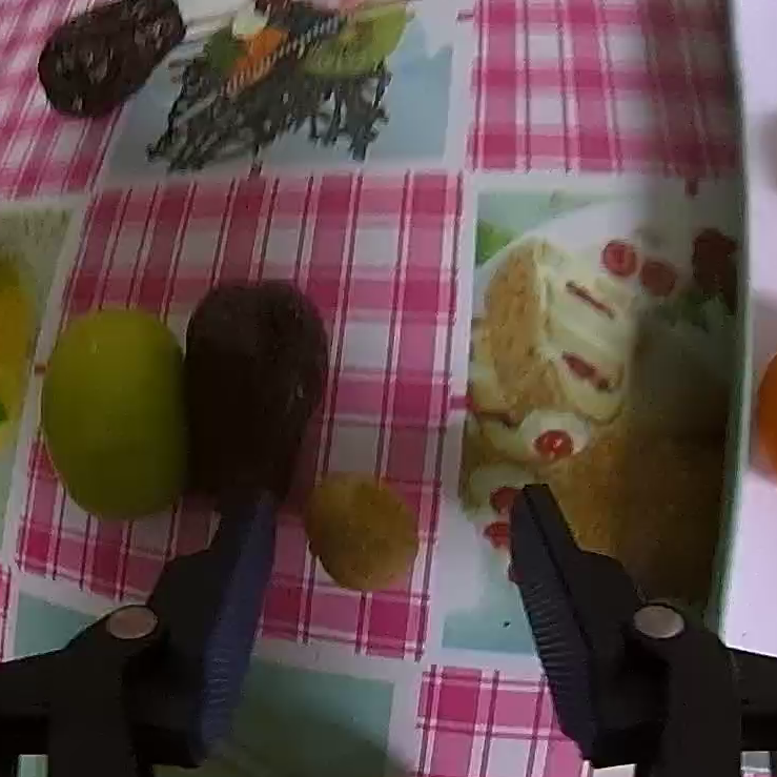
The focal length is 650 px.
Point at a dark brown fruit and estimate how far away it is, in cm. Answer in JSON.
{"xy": [258, 350], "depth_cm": 13.5}
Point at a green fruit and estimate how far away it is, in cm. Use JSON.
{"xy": [111, 408], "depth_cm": 13.3}
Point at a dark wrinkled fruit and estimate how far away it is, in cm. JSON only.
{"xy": [94, 61], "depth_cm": 18.3}
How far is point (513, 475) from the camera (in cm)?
14.3
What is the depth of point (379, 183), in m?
0.173
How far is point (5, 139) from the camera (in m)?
0.219
